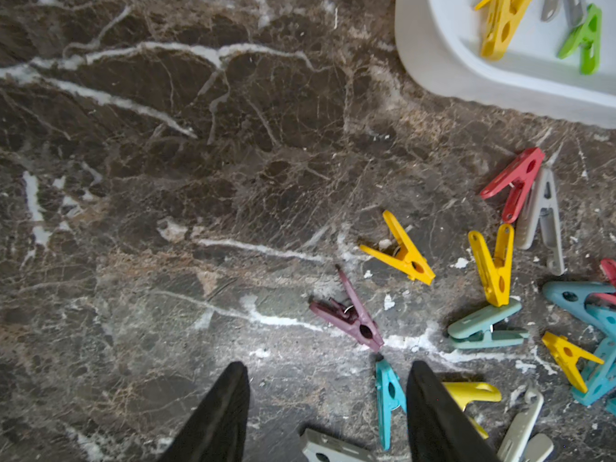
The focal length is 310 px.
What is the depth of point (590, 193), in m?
0.254
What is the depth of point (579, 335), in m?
0.259
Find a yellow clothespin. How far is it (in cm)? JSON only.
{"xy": [410, 262], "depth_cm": 20.8}
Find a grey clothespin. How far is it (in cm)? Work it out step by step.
Position in the image: (542, 207)
Edge pixels: (517, 224), (559, 219)
Size in the image = √((559 - 517)² + (224 - 219)²) = 42 px
True size ≈ 3.2 cm
Depth = focal length × true size / size in the image = 310 × 3.2 / 42 = 23.6 cm
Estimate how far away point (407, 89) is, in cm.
21.5
